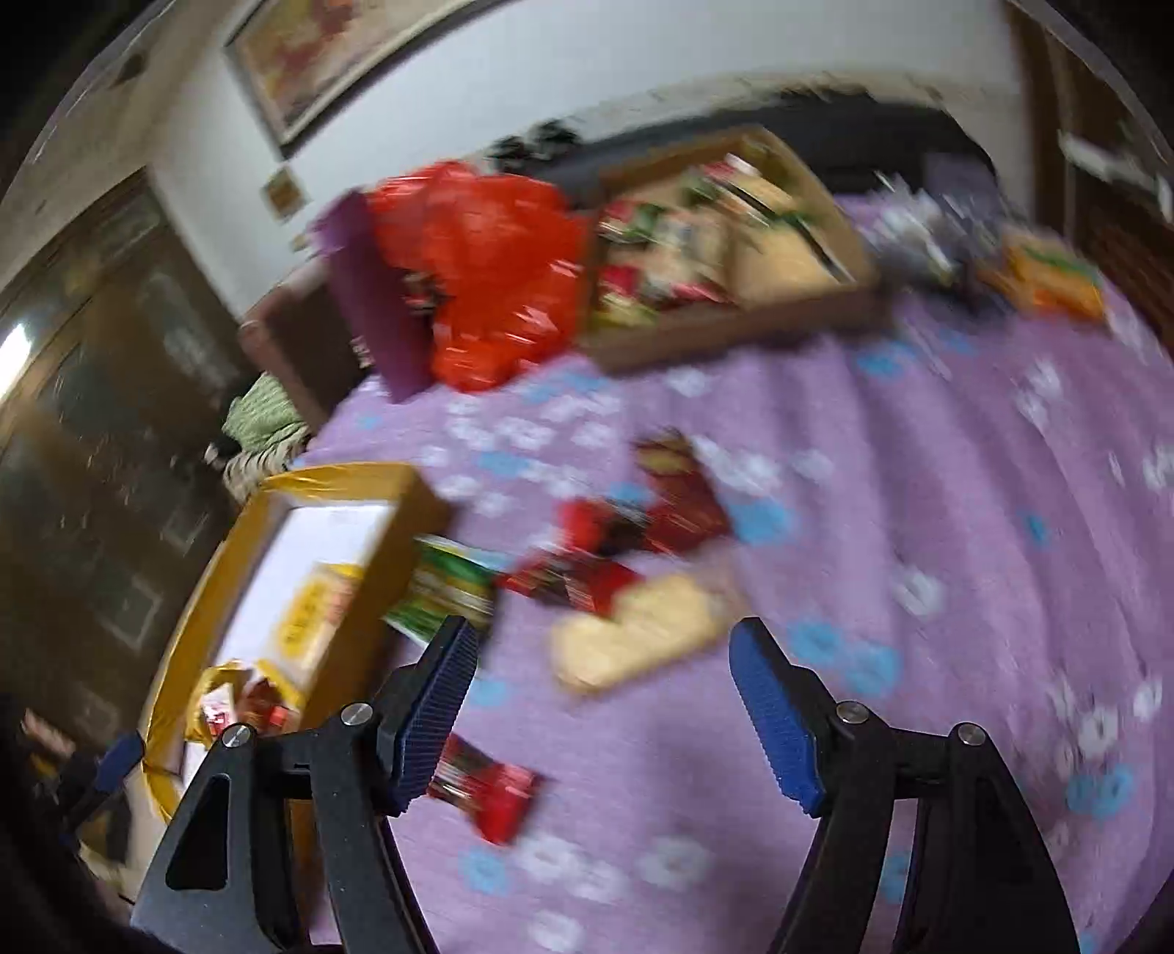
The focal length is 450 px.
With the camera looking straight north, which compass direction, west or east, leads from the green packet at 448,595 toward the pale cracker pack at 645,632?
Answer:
East
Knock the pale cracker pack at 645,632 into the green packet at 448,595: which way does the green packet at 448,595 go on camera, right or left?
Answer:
Left
